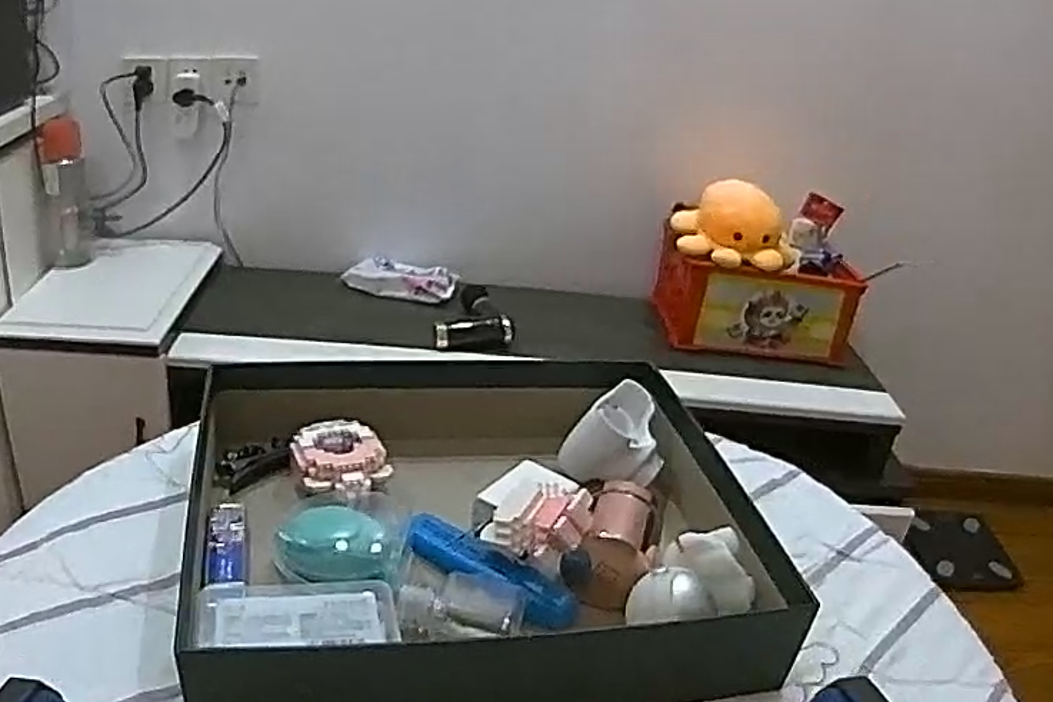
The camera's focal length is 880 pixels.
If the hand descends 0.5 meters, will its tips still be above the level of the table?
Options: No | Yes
No

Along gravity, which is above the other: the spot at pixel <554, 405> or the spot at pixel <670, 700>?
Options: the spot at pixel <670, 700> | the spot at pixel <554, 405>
the spot at pixel <554, 405>

